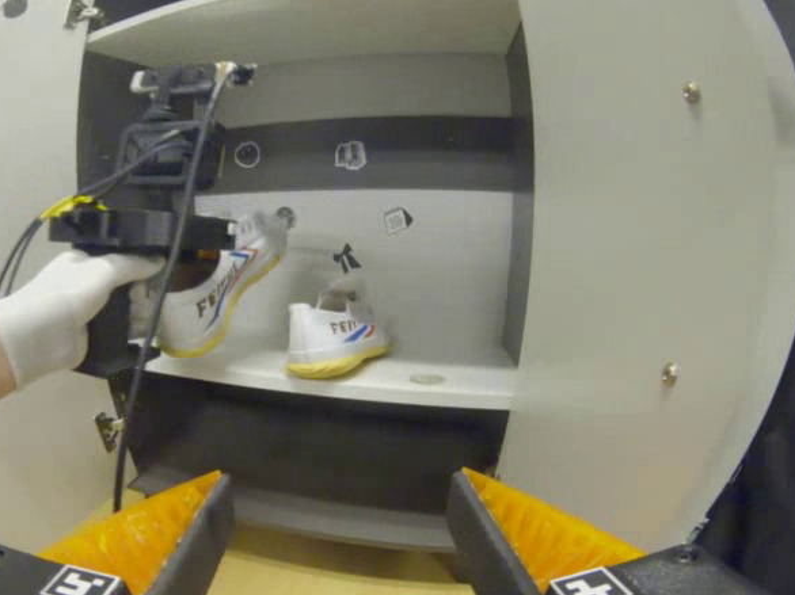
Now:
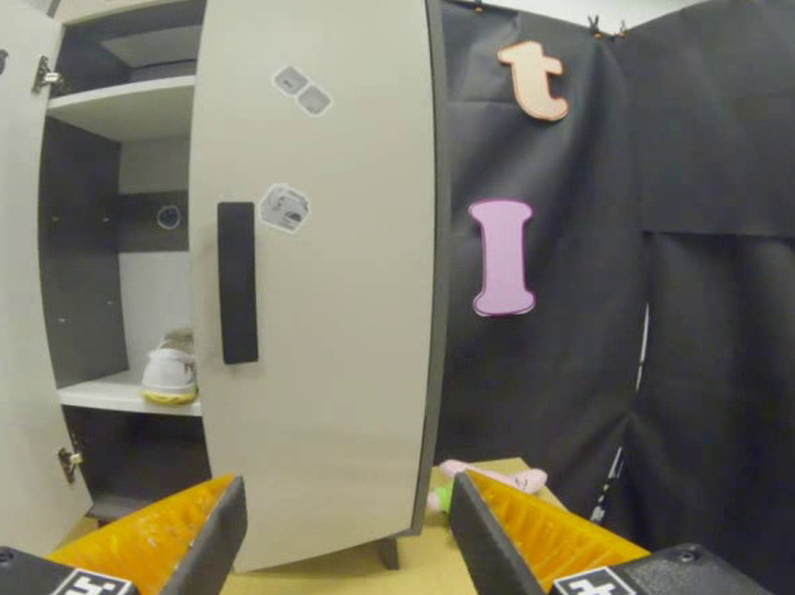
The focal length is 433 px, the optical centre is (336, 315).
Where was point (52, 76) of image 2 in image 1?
[90, 11]
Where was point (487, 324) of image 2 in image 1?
hidden
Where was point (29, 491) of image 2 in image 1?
[60, 462]
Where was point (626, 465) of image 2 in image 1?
[741, 479]
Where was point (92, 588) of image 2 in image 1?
on the gripper
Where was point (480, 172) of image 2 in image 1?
hidden
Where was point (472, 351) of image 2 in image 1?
hidden
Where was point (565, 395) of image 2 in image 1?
hidden
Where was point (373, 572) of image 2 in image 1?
[446, 589]
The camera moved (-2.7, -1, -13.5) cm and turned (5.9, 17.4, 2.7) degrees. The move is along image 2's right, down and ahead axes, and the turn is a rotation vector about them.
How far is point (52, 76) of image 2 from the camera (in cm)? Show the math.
Same point in image 1: (90, 11)
Lens distortion: too large to triangulate
Depth by eye ~ 39.7 cm
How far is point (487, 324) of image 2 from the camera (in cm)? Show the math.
Same point in image 1: hidden, so can't triangulate
Depth by eye ~ 99.0 cm
